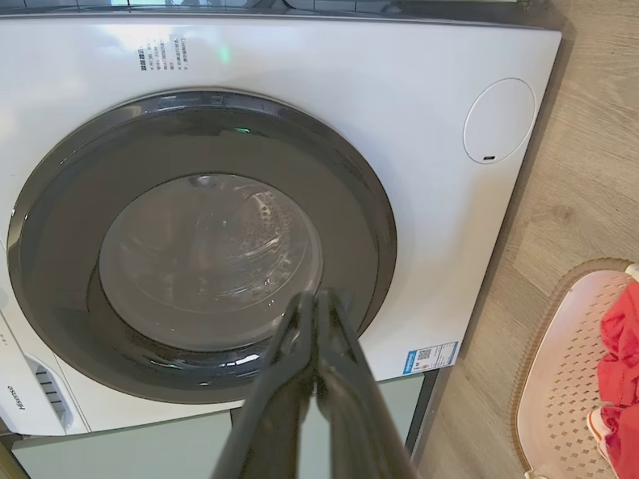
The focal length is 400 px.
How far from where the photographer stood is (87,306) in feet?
1.734

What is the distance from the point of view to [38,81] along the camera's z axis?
1.299 feet

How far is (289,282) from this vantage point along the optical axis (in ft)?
2.027

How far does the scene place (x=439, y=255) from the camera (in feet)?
2.105

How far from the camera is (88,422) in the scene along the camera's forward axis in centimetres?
65.8

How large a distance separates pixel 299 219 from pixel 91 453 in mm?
590

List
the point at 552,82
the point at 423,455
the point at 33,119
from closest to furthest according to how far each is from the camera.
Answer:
the point at 33,119, the point at 552,82, the point at 423,455

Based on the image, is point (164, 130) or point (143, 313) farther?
point (143, 313)

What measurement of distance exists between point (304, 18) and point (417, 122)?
0.613 feet

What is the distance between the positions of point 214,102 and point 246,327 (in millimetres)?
363

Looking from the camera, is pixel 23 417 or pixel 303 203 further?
pixel 23 417

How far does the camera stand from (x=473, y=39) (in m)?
0.481

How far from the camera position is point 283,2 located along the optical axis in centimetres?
43.0

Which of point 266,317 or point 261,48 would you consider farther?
point 266,317

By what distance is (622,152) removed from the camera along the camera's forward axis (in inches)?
18.85

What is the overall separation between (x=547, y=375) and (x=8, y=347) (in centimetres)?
74.0

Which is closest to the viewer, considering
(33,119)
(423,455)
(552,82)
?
(33,119)

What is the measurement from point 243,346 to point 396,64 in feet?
1.532

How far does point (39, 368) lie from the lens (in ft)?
1.979

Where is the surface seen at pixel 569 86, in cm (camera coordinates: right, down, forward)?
(34.1, -21.0, 54.3)

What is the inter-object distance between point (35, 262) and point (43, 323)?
0.302ft

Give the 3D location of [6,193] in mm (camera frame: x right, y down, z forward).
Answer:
(-367, -54, 450)

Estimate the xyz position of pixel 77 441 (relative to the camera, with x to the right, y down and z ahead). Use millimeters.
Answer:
(-425, 356, 681)
